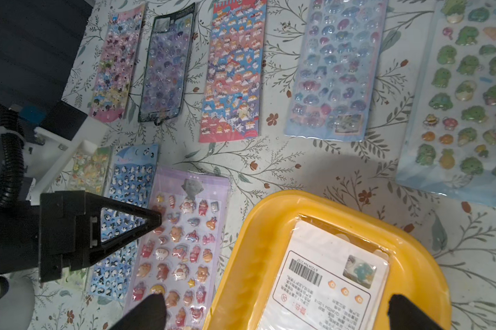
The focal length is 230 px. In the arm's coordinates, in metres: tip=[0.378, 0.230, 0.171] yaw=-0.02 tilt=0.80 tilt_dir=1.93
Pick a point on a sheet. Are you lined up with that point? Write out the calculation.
Sheet: pixel (330, 295)
Spot straight below the gripper: (332, 271)
Error right in the image ≈ -0.003 m
Error up in the image ≈ -0.020 m
Image right, in the arm's axes = (cos(yaw), sin(yaw)) = (cos(-0.02), sin(-0.02)) = (1.000, -0.020)
Image up, in the arm's axes = (-sin(yaw), cos(yaw)) = (0.020, 1.000)
Move = error right × image right + error up × image up = -0.003 × (1.000, -0.020) + (-0.020) × (0.020, 1.000) = (-0.003, -0.020) m
New position = tip + move = (0.378, 0.230) + (-0.003, -0.020) = (0.375, 0.210) m
Length of the move = √((-0.003)² + (-0.020)²) = 0.02022 m
Lined up (within 0.02 m)? 0.02022 ≥ 0.02, so no
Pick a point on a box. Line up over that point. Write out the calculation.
Box: pixel (265, 216)
Spot straight below the gripper: (332, 271)
Error right in the image ≈ -0.055 m
Error up in the image ≈ 0.048 m
Image right, in the arm's axes = (cos(yaw), sin(yaw)) = (cos(-0.02), sin(-0.02)) = (1.000, -0.020)
Image up, in the arm's axes = (-sin(yaw), cos(yaw)) = (0.020, 1.000)
Move = error right × image right + error up × image up = -0.055 × (1.000, -0.020) + 0.048 × (0.020, 1.000) = (-0.054, 0.049) m
New position = tip + move = (0.378, 0.230) + (-0.054, 0.049) = (0.324, 0.279) m
Length of the move = √((-0.054)² + 0.049²) = 0.073 m
Lined up before the move (within 0.02 m)? 0.073 ≥ 0.02, so no
